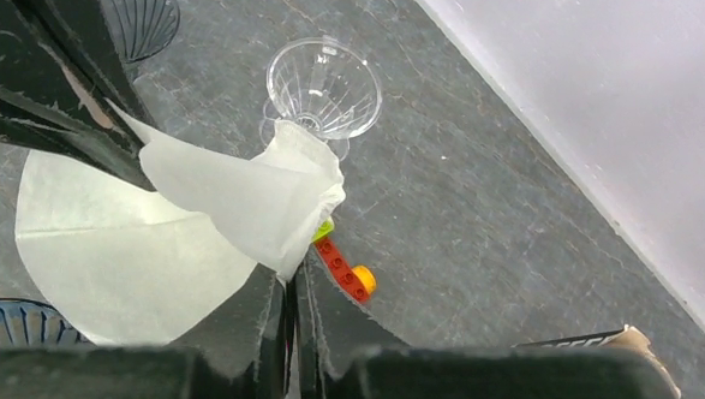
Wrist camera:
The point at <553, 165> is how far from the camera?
61.9 centimetres.
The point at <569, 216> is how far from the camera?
59.5 centimetres.
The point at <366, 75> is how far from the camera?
48.1 centimetres.
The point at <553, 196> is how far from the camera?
59.9 centimetres.
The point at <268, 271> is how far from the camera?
11.7 centimetres.
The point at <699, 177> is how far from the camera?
54.5 centimetres.
